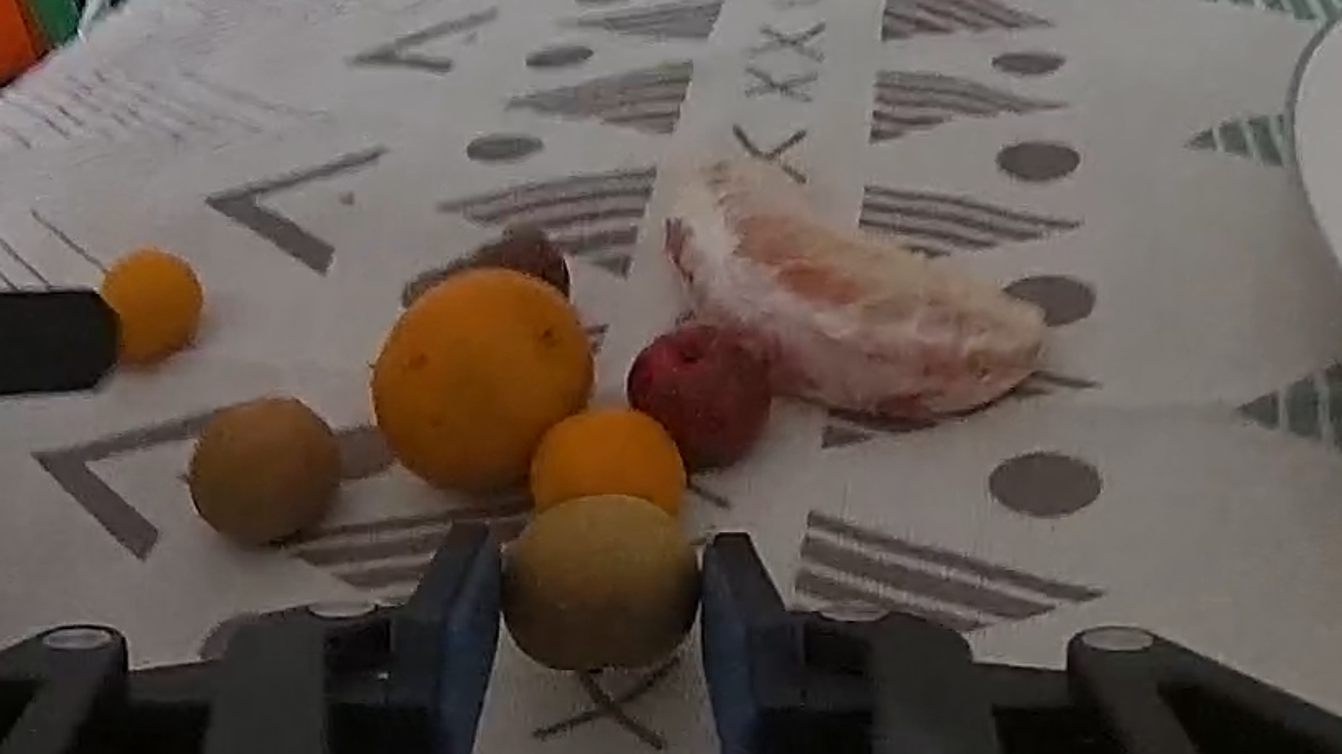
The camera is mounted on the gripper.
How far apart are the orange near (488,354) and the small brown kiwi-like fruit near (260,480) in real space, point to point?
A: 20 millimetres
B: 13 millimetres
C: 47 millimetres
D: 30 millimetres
C
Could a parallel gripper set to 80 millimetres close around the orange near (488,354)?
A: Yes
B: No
A
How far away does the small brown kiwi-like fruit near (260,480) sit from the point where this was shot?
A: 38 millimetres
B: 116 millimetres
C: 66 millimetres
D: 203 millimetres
D
